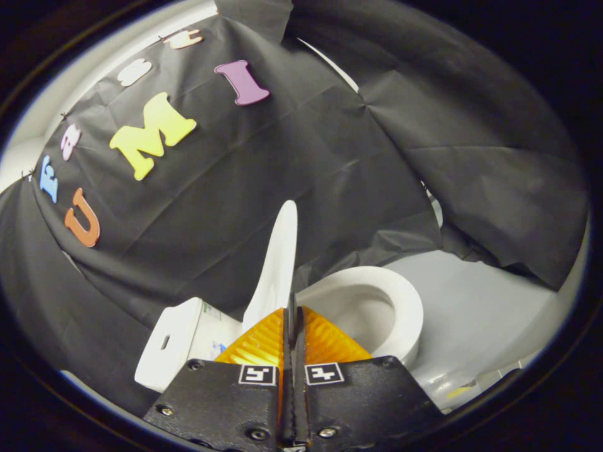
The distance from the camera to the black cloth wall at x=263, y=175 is 35.4 inches.
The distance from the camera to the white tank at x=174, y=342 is 13.2 inches.
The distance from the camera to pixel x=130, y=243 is 31.1 inches.
